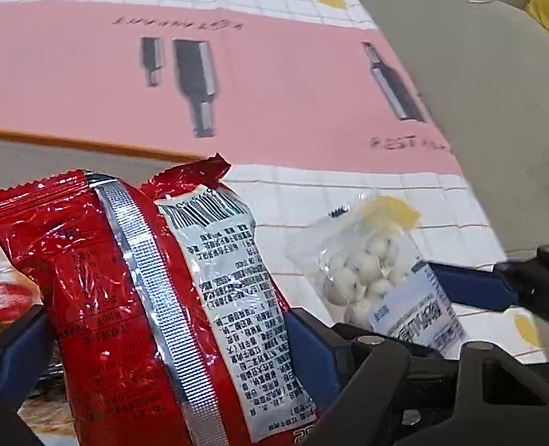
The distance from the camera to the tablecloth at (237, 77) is 547 millimetres.
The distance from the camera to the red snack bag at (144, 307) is 130 millimetres.
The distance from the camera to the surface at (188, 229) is 144 millimetres.
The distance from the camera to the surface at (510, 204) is 559 millimetres.
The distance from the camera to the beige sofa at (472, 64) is 737 millimetres.
